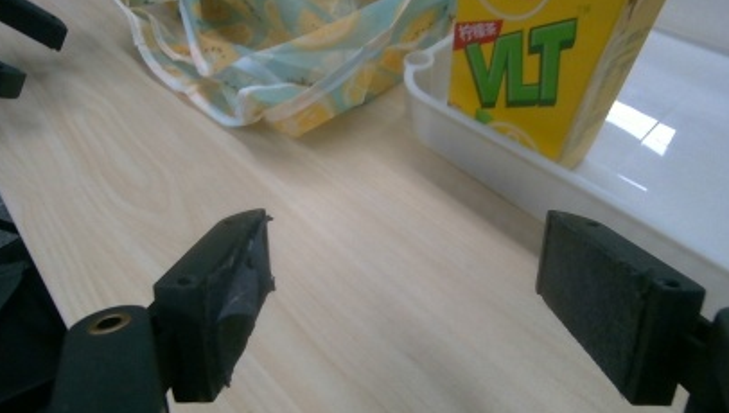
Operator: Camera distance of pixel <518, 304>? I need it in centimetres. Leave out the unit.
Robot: 16.3
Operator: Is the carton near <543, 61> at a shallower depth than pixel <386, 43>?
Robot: Yes.
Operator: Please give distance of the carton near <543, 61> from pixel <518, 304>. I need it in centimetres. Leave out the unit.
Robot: 9.7
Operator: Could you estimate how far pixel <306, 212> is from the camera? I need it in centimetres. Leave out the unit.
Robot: 20.1
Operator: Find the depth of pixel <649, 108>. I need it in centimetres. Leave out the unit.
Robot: 22.4
